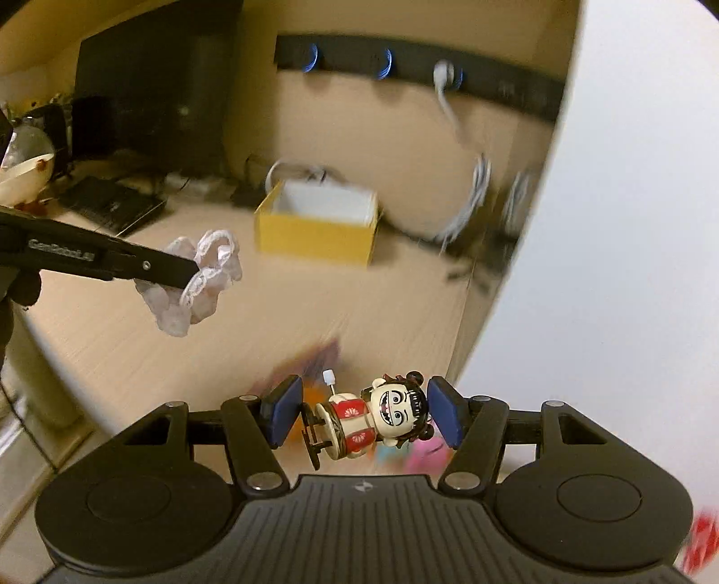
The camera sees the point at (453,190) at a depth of 0.536 m.
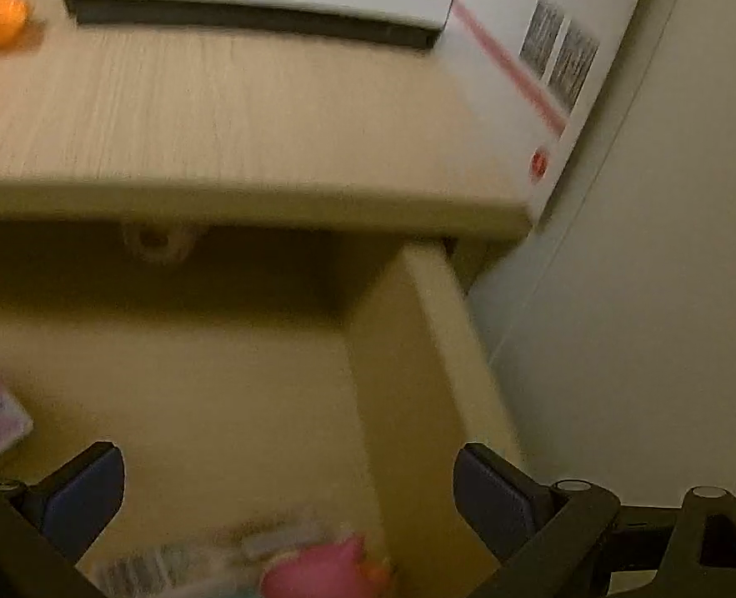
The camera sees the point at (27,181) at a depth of 0.192 m.
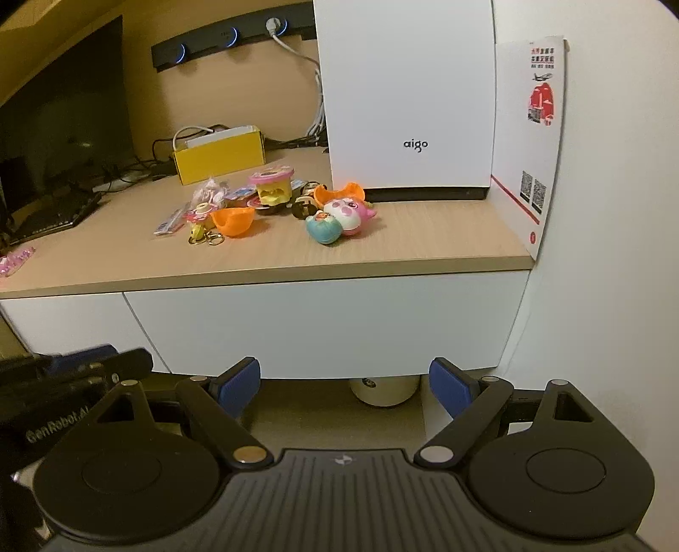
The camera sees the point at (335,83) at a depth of 0.302 m.
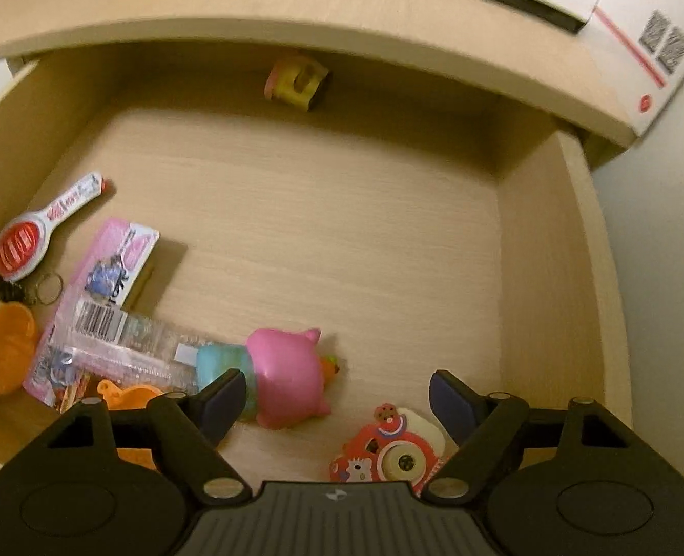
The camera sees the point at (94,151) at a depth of 0.252 m.
